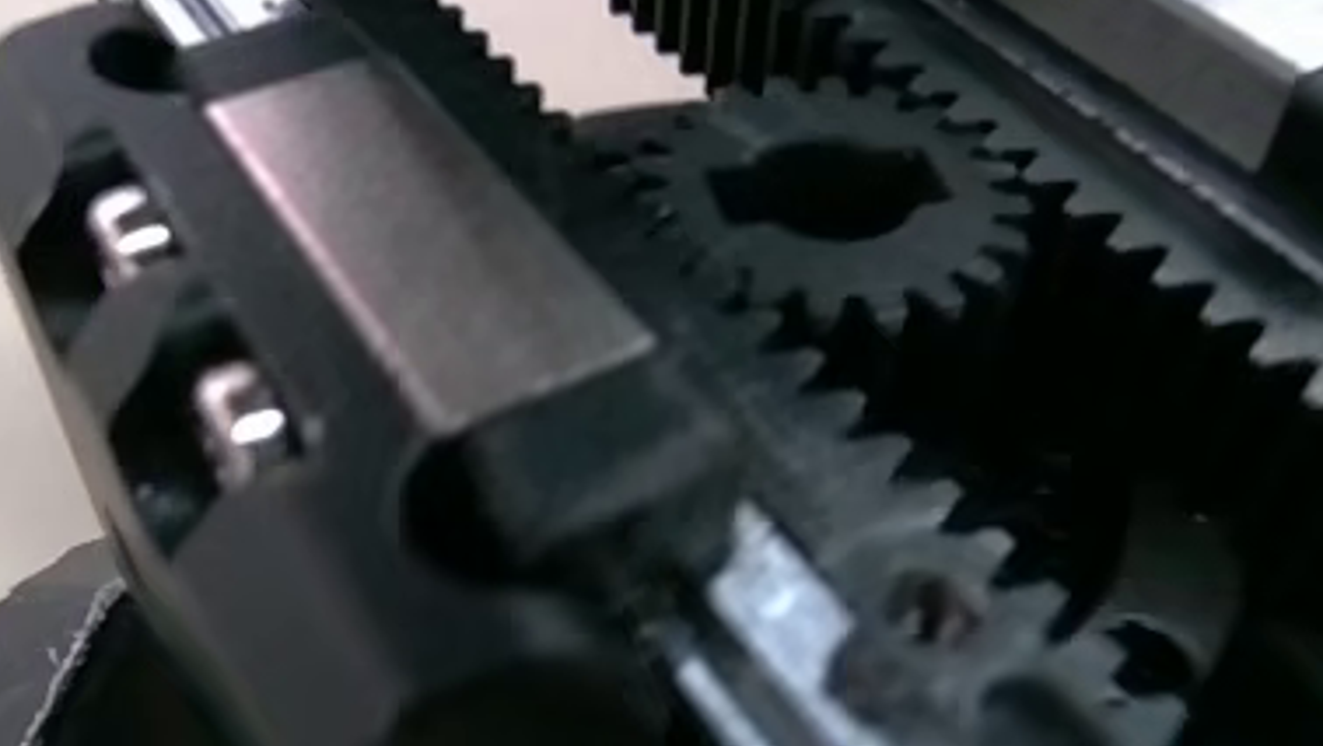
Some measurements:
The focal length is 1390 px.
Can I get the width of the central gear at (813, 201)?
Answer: ~1.8 cm
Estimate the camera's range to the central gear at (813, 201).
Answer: ~6.8 cm
